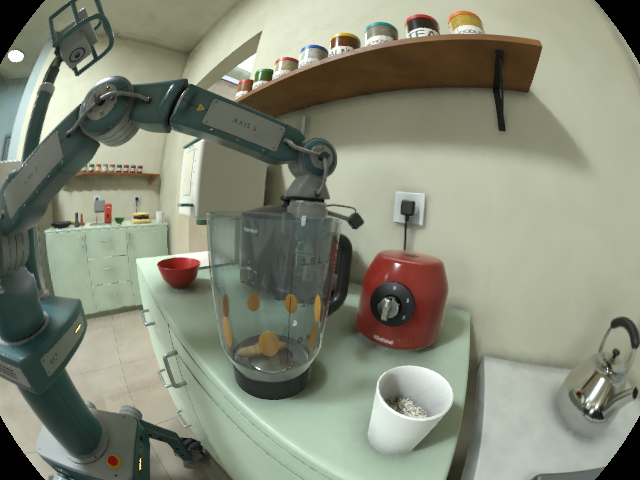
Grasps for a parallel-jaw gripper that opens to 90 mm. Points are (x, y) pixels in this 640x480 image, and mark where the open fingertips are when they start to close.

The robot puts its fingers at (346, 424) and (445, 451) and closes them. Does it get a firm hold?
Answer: No

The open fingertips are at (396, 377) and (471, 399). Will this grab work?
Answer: No

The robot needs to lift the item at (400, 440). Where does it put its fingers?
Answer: [[361, 404], [442, 433]]

